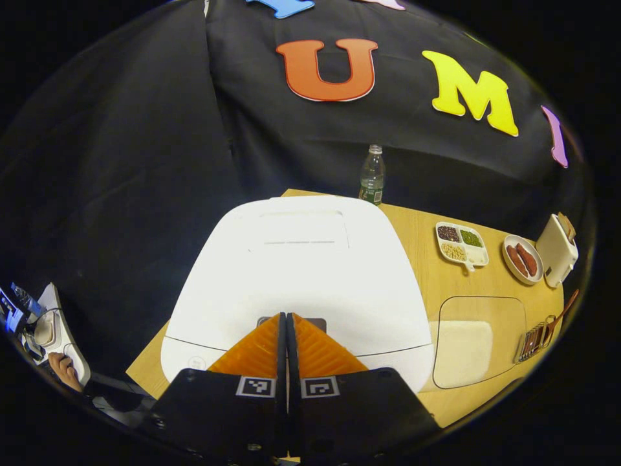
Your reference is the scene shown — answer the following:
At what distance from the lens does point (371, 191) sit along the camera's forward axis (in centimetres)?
46.8

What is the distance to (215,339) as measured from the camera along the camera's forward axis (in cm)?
13.8

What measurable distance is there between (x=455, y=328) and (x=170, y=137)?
2.843 ft

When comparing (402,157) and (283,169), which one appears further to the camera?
(283,169)

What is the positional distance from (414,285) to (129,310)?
861 mm

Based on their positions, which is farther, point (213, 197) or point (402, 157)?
point (213, 197)

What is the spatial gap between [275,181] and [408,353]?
68.2 cm

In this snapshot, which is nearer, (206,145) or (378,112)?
(378,112)

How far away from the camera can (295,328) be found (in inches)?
4.83

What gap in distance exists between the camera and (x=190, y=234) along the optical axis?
64.7 centimetres

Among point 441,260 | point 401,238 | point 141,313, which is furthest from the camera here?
point 141,313

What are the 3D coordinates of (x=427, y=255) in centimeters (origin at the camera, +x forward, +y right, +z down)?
(38.9, 25.0, 5.3)

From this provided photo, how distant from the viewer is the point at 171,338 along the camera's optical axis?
0.429 ft

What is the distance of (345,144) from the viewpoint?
1.840 ft

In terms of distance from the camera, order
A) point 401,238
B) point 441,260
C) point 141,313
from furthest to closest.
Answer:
point 141,313 → point 401,238 → point 441,260

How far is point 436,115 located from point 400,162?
21.4 cm

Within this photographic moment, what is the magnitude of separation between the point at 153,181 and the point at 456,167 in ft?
3.071

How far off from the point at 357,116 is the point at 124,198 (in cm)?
73.6

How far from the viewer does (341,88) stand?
1.500ft

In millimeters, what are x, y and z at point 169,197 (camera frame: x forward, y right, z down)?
(542, -448, -131)

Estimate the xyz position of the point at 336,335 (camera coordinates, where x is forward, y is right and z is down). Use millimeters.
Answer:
(146, 23, 93)

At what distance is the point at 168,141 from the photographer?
0.461 meters

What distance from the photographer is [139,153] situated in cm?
40.0
